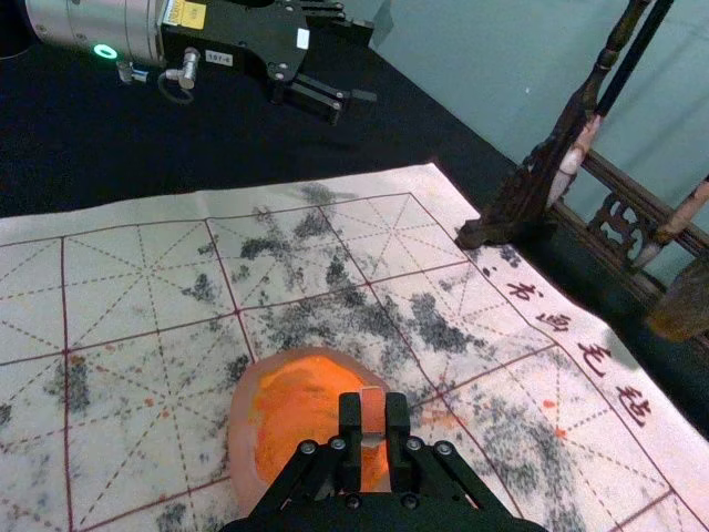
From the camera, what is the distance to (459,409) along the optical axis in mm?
259

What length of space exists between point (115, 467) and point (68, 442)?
0.028 metres

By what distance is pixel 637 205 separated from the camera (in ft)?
0.915

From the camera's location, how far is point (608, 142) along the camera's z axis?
41.1cm

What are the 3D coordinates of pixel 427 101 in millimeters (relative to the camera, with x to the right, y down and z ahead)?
(103, -226, 596)

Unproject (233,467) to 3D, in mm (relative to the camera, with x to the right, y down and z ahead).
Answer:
(-57, 96, 208)

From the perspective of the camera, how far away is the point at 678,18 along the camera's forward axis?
34.5cm

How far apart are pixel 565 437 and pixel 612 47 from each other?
24.9 centimetres

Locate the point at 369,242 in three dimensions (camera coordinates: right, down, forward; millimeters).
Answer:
(15, -20, 362)

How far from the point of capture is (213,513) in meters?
0.201

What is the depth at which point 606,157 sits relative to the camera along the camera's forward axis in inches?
16.34

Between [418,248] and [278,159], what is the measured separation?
0.557ft

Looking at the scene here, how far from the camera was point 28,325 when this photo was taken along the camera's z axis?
0.255 m

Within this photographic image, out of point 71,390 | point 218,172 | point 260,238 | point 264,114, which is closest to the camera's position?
point 71,390

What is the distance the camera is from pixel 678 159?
0.361 m

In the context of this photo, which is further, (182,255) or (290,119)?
(290,119)

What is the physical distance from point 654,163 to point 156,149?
0.449 meters

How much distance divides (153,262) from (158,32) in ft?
0.497

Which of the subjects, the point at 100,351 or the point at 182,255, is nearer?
the point at 100,351

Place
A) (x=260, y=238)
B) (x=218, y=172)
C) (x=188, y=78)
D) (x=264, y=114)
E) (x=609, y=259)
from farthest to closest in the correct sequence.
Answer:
(x=264, y=114), (x=218, y=172), (x=260, y=238), (x=609, y=259), (x=188, y=78)

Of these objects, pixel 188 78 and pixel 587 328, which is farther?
pixel 587 328

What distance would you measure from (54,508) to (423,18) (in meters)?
0.660

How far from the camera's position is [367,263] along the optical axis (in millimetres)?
344
